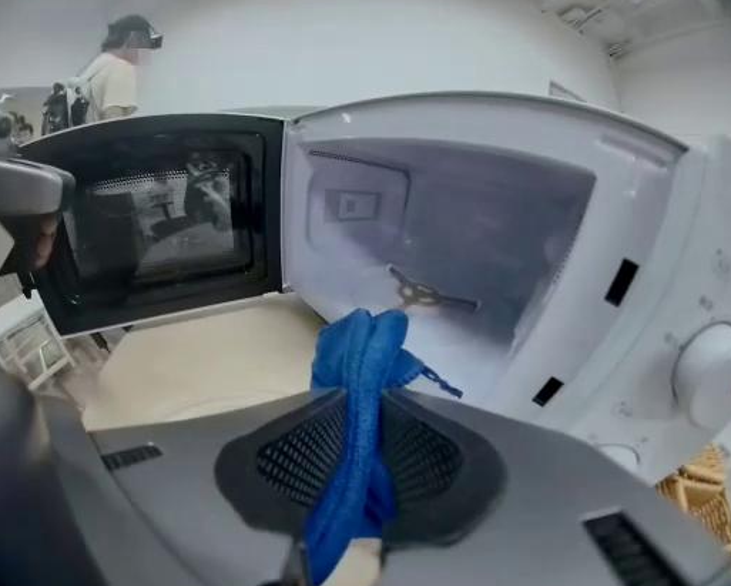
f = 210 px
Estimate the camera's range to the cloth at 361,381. about 110 mm
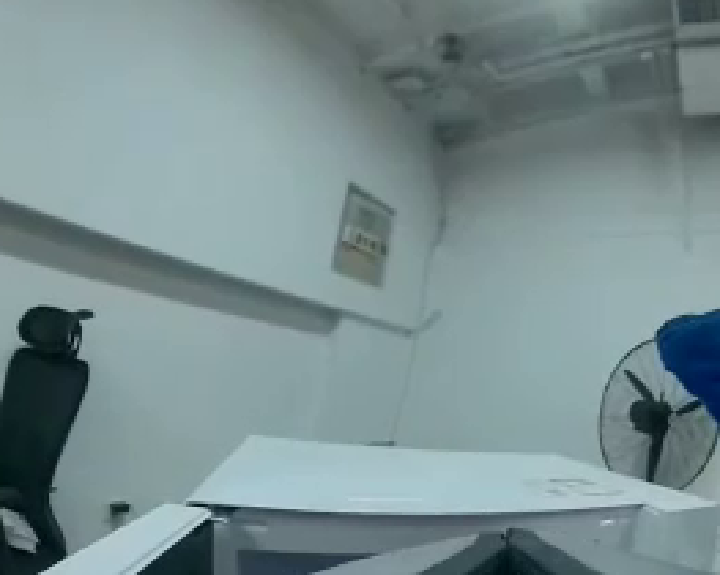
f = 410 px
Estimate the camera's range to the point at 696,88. about 1714 mm
